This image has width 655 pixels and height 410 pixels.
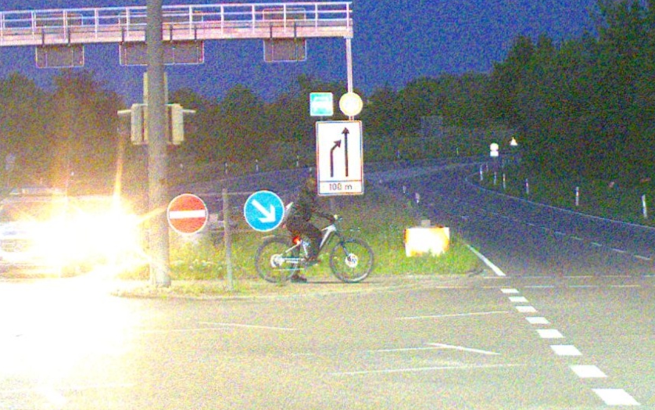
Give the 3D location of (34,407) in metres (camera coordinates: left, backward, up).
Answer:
(2.16, -19.78, -1.48)

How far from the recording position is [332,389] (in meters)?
21.6

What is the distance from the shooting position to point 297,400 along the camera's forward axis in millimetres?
20464

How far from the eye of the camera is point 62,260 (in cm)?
4880

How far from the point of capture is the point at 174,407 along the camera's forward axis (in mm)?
19856

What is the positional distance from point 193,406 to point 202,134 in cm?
2240

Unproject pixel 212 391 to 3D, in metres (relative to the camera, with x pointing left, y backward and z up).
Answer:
(0.91, -21.39, -1.48)

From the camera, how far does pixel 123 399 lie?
2050 centimetres

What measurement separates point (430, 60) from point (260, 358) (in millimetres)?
47115

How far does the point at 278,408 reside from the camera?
1970cm

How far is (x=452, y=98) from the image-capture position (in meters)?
72.6

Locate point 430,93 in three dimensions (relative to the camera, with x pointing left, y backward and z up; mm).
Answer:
(-2775, -72495, 2991)

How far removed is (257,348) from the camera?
88.9ft

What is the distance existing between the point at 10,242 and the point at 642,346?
2374 centimetres

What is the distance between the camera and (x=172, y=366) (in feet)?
80.0
